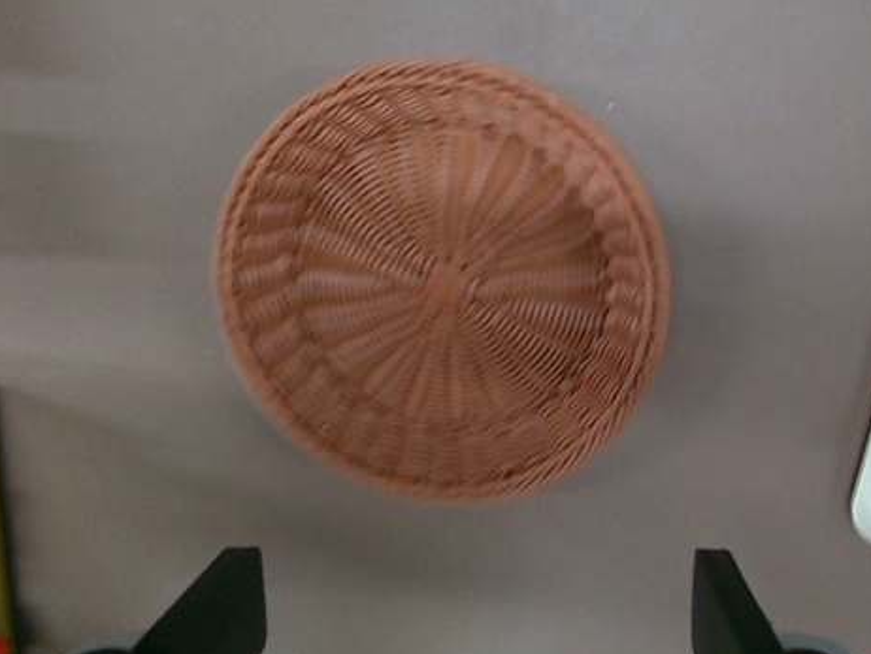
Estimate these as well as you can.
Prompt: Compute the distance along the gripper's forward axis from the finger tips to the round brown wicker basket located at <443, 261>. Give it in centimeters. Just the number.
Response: 35.4

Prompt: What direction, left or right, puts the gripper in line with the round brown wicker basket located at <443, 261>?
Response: left

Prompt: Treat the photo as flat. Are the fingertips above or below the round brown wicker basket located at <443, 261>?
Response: below

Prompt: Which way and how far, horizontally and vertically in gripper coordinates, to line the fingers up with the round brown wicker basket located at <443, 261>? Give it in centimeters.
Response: 5.1 left, 4.0 up

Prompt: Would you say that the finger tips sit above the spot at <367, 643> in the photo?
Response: yes

